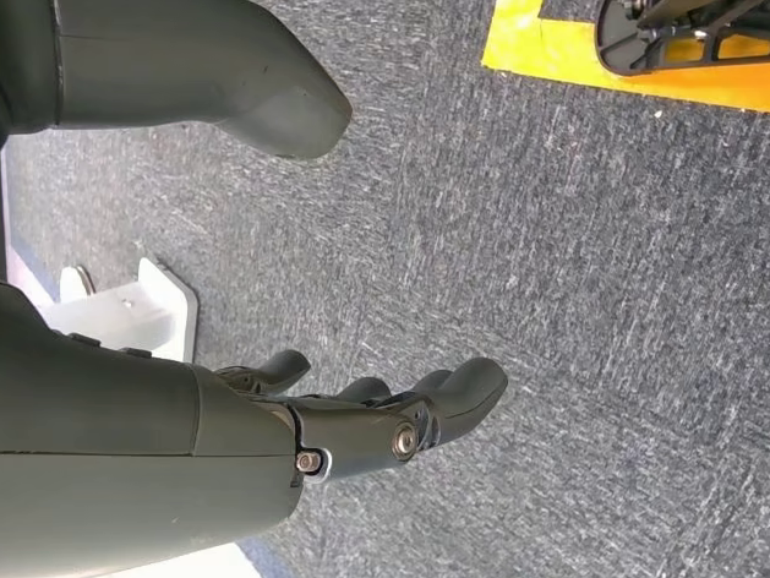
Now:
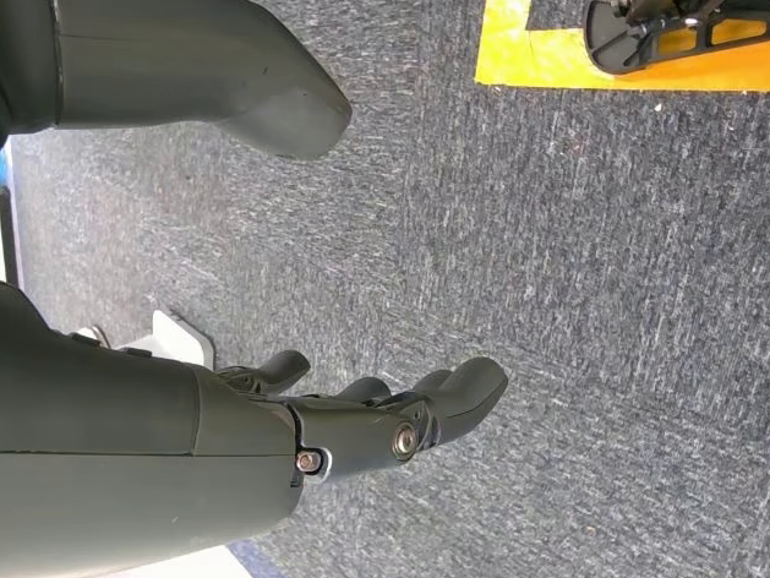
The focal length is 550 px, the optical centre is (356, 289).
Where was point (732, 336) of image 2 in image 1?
[698, 345]
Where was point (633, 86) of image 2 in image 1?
[636, 89]
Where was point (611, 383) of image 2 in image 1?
[580, 378]
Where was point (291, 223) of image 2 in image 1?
[285, 186]
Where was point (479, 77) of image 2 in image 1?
[486, 60]
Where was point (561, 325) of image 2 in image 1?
[539, 316]
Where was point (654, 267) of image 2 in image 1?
[634, 271]
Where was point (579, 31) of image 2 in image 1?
[591, 26]
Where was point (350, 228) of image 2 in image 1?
[343, 197]
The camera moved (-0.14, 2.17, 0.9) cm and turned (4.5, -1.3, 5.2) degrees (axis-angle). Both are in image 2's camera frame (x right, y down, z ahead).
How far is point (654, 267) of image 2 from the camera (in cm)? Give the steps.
Same point in image 1: (634, 271)
Lens distortion: small
With the camera's turn undone = (634, 271) rotated by (-4.5, 1.3, -5.2) degrees = (649, 288)
Disparity in y = 288 − 267 = 21 px
Pixels from centre = 288 − 289 = -1 px
Depth = (focal length × move down − pixels from centre × move ahead) ÷ disparity = (550 × 2.17 − (-1) × 0.9) ÷ 21 = (1193.5 − (-0.9)) ÷ 21 = 1194.4 ÷ 21 = 56.9 cm
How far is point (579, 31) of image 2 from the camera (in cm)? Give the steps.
Same point in image 1: (591, 26)
Lens distortion: small
With the camera's turn undone = (591, 26) rotated by (-4.5, 1.3, -5.2) degrees = (575, 55)
Disparity in y = 55 − 31 = 24 px
Pixels from centre = 55 − 289 = -234 px
Depth = (focal length × move down − pixels from centre × move ahead) ÷ disparity = (550 × 2.17 − (-234) × 0.9) ÷ 24 = (1193.5 − (-210.6)) ÷ 24 = 1404.1 ÷ 24 = 58.5 cm
